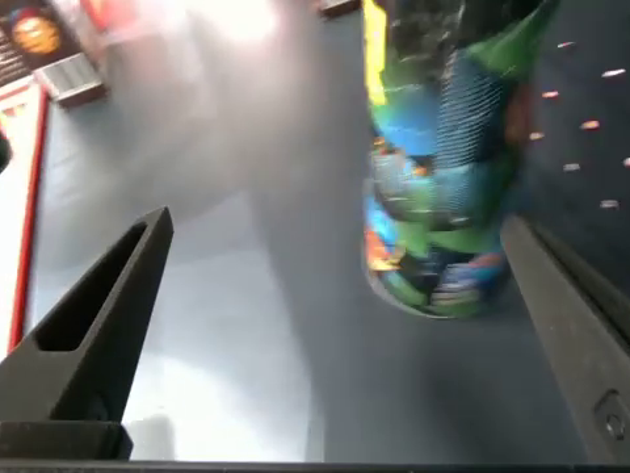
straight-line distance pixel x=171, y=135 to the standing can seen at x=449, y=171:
24.3 centimetres.
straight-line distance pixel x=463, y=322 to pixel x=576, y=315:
11.2 centimetres.
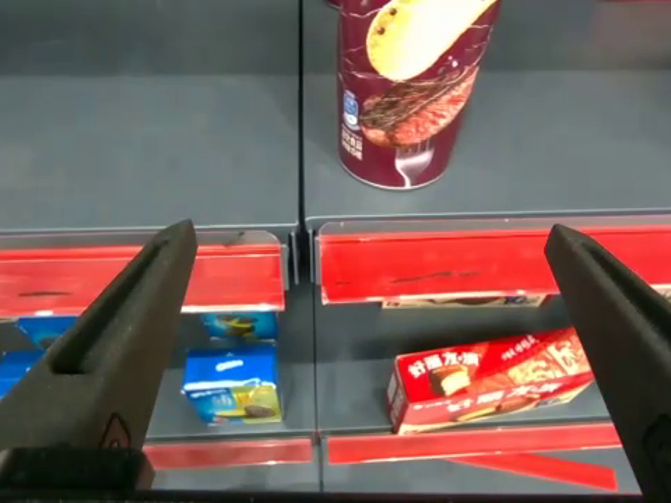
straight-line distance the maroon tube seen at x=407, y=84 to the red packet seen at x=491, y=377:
36.3 centimetres.
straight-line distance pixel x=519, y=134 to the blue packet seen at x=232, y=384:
34.3 centimetres.
